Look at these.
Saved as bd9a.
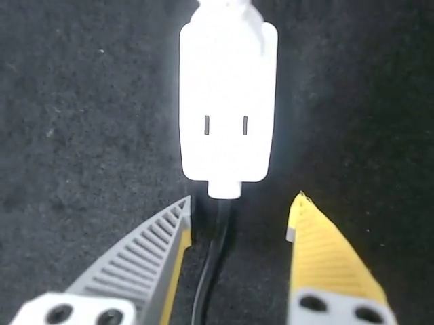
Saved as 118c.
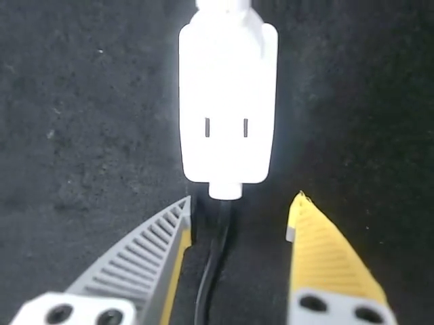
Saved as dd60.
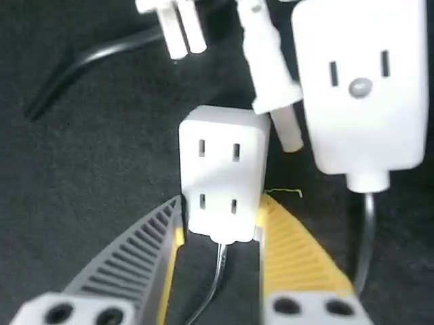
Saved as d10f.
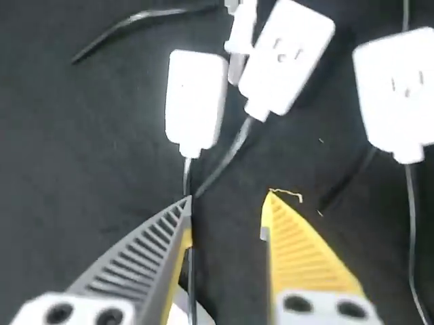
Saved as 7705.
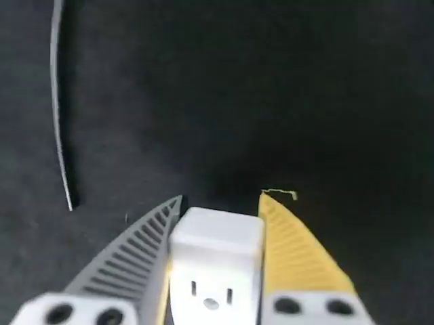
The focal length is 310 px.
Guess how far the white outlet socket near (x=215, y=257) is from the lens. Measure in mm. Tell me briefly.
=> Maybe 94 mm.
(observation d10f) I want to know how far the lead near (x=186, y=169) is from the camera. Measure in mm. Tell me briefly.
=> It's roughly 194 mm from the lens.
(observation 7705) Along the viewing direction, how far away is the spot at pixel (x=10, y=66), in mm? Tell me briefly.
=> 125 mm, roughly.
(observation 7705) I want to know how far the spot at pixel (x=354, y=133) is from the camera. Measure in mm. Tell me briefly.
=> About 127 mm from the camera.
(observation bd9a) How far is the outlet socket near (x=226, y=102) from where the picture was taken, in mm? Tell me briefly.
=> Depth: 89 mm.
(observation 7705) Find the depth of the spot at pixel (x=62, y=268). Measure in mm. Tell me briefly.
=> The depth is 157 mm.
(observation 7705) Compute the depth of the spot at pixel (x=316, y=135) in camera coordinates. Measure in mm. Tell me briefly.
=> About 128 mm from the camera.
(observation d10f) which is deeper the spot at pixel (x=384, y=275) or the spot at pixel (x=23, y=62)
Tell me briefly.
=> I think the spot at pixel (x=23, y=62).
